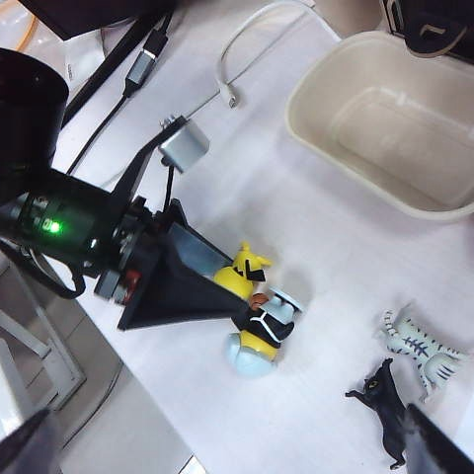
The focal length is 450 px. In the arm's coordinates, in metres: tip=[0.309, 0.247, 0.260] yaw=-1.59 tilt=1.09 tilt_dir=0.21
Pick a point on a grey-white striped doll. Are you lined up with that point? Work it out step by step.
Grey-white striped doll: at (419, 351)
Where the gripper would land, going straight down: (408, 456)
Error right in the picture ≈ 0.017 m
Error up in the picture ≈ 0.060 m
Picture right, in the arm's axes = (cos(yaw), sin(yaw)) = (cos(-1.59), sin(-1.59)) = (-0.019, -1.000)
Picture up, in the arm's axes = (-sin(yaw), cos(yaw)) = (1.000, -0.019)
Move = error right · picture right + error up · picture up = 0.017 · (-0.019, -1.000) + 0.060 · (1.000, -0.019) = (0.060, -0.018) m
New position = tip + move = (0.309, 0.247) + (0.060, -0.018) = (0.369, 0.229) m
Distance to move = √(0.060² + (-0.018)²) = 0.063 m
Lined up (within 0.02 m)? 0.063 ≥ 0.02, so no
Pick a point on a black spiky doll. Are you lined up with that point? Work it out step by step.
Black spiky doll: at (387, 405)
Where the gripper would land, going straight down: (408, 456)
Error right in the picture ≈ -0.007 m
Error up in the picture ≈ 0.029 m
Picture right, in the arm's axes = (cos(yaw), sin(yaw)) = (cos(-1.59), sin(-1.59)) = (-0.019, -1.000)
Picture up, in the arm's axes = (-sin(yaw), cos(yaw)) = (1.000, -0.019)
Move = error right · picture right + error up · picture up = -0.007 · (-0.019, -1.000) + 0.029 · (1.000, -0.019) = (0.029, 0.006) m
New position = tip + move = (0.309, 0.247) + (0.029, 0.006) = (0.338, 0.253) m
Distance to move = √(0.029² + 0.006²) = 0.030 m
Lined up (within 0.02 m)? 0.030 ≥ 0.02, so no
